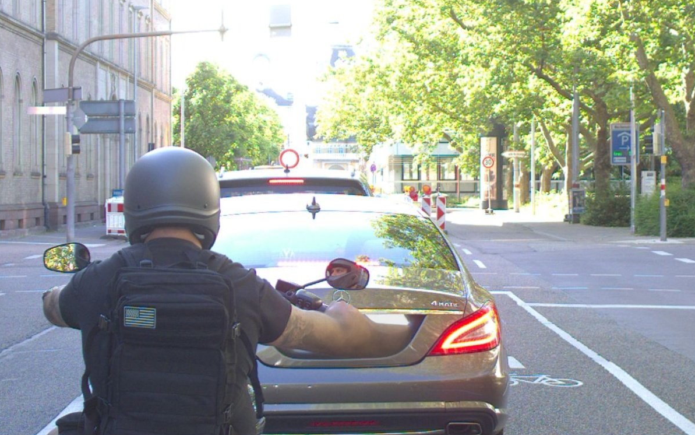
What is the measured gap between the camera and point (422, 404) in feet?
30.4

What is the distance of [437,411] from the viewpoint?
931cm

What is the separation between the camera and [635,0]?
57058 mm

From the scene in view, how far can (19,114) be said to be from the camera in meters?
53.9

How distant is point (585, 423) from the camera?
41.3ft

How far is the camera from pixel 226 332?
4834 millimetres

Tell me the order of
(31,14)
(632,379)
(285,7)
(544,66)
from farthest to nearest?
(544,66) → (31,14) → (285,7) → (632,379)

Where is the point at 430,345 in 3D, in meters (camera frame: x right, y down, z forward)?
(0.39, 0.59, 9.31)

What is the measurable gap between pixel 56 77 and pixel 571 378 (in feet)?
150

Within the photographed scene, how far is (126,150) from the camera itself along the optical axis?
73.8 m

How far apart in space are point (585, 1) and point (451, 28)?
20.2 meters

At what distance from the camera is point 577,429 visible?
12.3m

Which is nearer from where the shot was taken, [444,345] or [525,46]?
[444,345]

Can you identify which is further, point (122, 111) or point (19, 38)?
point (122, 111)

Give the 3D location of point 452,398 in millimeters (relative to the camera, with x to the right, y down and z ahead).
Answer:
(491, 836, 9291)

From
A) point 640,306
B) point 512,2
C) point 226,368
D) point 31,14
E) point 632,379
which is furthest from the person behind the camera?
point 512,2

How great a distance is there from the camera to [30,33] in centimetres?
5521

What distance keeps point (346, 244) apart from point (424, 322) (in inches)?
26.0

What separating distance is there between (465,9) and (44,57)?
912 inches

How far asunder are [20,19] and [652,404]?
136ft

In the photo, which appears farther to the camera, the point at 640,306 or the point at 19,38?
the point at 19,38

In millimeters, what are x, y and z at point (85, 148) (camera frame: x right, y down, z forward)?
(-8349, -2177, 63757)

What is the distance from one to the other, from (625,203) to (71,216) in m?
21.2
